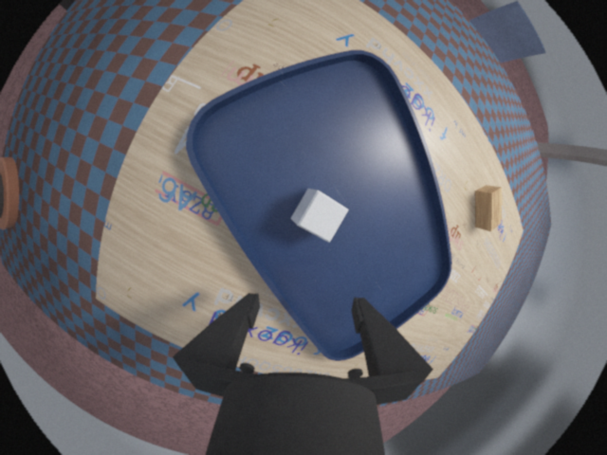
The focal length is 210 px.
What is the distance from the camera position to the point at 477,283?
0.243 m

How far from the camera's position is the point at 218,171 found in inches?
4.94

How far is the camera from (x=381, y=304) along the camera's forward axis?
0.186 m

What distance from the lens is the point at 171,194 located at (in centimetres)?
12.3

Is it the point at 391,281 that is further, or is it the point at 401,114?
the point at 391,281

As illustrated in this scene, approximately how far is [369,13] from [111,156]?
265mm

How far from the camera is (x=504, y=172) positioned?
0.685ft

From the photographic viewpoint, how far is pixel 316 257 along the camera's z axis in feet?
0.513

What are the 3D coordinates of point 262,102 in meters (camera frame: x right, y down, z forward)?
(-0.028, -0.085, 0.121)

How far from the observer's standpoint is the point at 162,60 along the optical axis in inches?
3.72

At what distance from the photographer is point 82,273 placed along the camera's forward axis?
0.111 m

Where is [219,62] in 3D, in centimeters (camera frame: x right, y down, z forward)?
(-6.1, -12.1, 10.7)

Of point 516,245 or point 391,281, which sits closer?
point 391,281

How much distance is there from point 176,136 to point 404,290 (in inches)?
9.61

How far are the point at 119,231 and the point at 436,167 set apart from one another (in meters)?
0.290

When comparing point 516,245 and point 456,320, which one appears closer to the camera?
point 456,320

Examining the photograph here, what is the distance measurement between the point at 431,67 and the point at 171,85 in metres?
0.247
